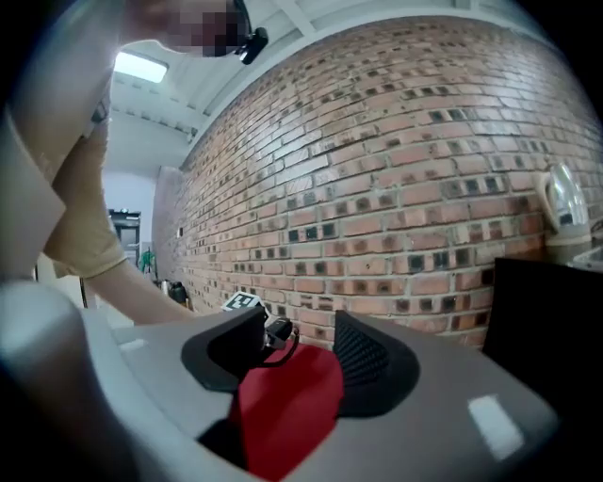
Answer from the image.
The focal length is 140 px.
Could you estimate how far point 338,350 is from the camera, in millimeters?
83mm
Point 351,355 is how far from the camera, in millimeters?
66mm
